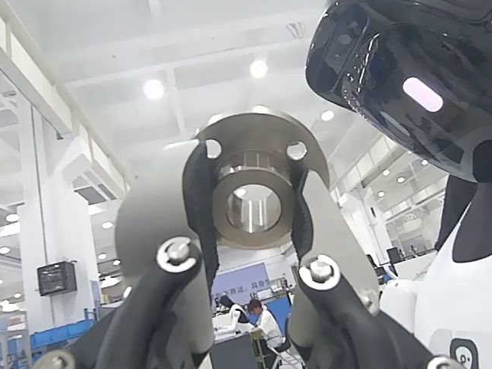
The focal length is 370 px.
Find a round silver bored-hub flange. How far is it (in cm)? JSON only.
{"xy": [252, 167], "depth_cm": 12.7}
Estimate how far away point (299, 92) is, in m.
7.28
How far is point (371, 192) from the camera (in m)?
8.65
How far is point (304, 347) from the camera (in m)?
0.09
